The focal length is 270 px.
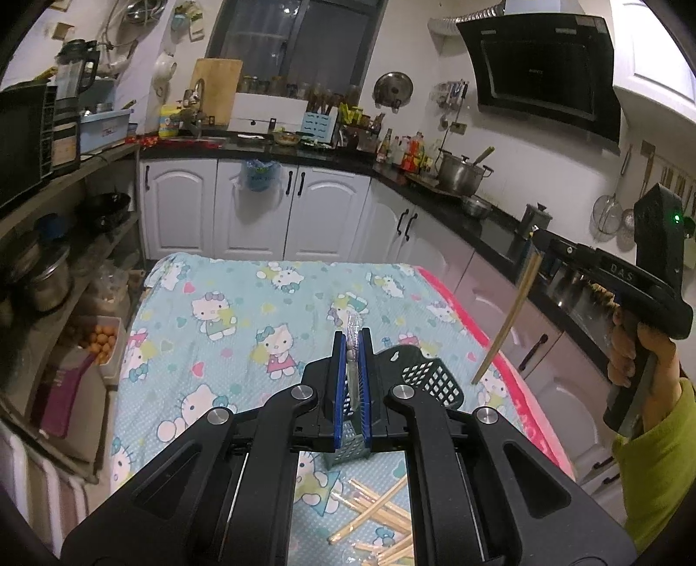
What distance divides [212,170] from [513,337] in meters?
1.407

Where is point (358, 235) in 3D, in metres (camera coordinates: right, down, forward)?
(0.062, -0.249, 1.576)

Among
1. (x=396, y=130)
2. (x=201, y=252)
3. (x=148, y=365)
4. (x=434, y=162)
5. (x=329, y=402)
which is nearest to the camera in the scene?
(x=329, y=402)

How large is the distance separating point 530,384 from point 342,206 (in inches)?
49.15

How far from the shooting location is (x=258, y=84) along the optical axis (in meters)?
1.383

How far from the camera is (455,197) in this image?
1078 mm

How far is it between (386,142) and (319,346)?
1.676 m

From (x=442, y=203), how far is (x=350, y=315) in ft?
2.266

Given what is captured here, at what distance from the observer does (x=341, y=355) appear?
3.86 inches

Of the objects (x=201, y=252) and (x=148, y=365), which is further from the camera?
(x=201, y=252)

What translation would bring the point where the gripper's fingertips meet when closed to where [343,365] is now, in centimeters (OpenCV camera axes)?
(-0.1, -0.3, -3.8)

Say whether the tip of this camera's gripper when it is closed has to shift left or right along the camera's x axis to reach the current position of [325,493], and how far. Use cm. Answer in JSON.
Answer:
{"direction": "left", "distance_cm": 2.8}

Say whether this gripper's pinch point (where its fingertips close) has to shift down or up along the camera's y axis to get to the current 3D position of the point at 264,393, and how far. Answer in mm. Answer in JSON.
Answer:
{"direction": "down", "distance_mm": 143}

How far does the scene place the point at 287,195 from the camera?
1329 millimetres

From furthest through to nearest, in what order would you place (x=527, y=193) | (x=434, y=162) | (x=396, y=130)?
(x=396, y=130) > (x=434, y=162) > (x=527, y=193)

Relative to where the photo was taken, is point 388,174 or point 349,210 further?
point 349,210

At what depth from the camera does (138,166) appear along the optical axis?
91.8 centimetres

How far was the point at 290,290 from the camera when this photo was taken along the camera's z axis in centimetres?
60.2

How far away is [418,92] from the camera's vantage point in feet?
5.379

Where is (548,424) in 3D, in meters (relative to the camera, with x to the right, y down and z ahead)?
(0.444, 0.325, 0.401)

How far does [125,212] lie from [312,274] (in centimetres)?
108.2

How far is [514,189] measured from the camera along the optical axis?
1.146m

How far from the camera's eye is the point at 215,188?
1.172 m

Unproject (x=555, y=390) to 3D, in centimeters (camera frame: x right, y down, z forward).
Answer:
(53.5, 29.2, 49.0)

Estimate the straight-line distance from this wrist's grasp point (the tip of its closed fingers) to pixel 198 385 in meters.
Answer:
0.340

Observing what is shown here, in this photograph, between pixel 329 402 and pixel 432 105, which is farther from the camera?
pixel 432 105

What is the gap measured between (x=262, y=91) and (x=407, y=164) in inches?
43.11
